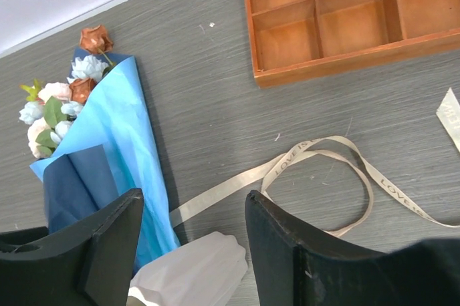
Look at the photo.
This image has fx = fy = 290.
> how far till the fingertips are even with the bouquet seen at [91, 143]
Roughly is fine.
9 in.
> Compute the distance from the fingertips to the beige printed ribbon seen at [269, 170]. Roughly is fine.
11 in.
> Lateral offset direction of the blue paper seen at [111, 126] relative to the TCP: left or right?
Left.
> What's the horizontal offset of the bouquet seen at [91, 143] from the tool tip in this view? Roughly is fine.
6 in to the left.
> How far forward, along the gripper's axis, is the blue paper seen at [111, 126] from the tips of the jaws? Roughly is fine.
9 in.
